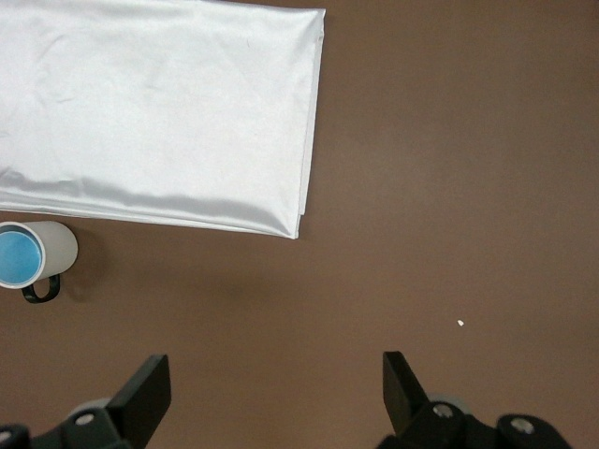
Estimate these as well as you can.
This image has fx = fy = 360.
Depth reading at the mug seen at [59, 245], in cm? About 53.5 centimetres.
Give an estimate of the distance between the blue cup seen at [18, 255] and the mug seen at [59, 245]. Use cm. About 5.7 centimetres.
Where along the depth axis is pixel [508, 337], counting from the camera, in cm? About 57.9 centimetres.
